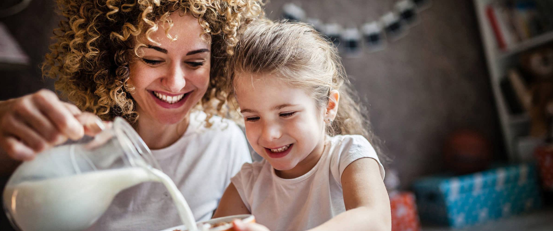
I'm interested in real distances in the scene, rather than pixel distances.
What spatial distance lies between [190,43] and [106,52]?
0.25m

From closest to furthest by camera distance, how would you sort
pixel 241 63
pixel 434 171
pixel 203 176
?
pixel 241 63 < pixel 203 176 < pixel 434 171

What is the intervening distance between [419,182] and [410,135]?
0.38 m

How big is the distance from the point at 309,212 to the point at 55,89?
0.87 metres

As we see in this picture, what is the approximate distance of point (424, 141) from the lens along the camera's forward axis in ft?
9.90

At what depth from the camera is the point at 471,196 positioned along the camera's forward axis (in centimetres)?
250

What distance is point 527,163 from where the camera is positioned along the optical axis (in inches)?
108

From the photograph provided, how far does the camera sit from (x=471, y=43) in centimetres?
319

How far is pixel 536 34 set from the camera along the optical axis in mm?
2739

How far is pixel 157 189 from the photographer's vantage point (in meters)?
1.11

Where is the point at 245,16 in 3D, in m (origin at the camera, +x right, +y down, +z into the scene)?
(-0.09, -0.29, 1.16)

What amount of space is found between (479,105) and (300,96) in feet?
9.13

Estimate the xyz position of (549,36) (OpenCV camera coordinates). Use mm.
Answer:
(1764, -512, 2556)

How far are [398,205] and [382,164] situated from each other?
1.58 m

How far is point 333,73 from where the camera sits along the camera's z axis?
1025 mm

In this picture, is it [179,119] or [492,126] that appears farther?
[492,126]

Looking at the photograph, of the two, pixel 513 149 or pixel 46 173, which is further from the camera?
pixel 513 149

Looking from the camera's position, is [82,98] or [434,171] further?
[434,171]

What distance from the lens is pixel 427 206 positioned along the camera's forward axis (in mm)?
2712

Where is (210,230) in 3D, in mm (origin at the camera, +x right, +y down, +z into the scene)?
(-91, 159, 547)

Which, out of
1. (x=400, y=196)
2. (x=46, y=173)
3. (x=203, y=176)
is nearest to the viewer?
(x=46, y=173)

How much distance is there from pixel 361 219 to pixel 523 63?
2.66m

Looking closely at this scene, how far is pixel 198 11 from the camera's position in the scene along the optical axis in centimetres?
102
